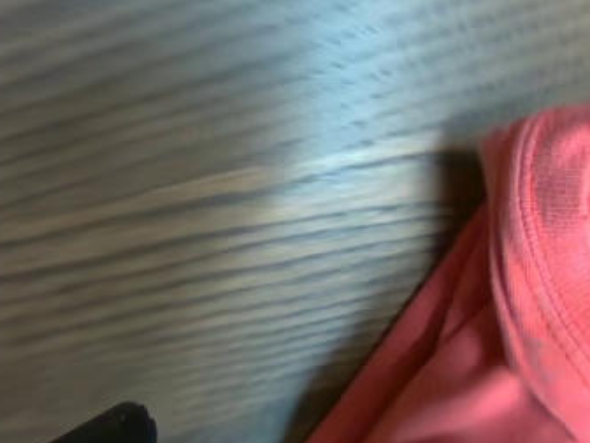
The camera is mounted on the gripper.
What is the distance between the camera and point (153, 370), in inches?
~7.1 in
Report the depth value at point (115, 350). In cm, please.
~17.8 cm
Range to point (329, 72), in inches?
~6.6 in
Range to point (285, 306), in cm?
~17.9 cm
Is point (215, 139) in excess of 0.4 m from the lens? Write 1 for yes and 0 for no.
0
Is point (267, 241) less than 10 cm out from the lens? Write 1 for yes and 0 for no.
0
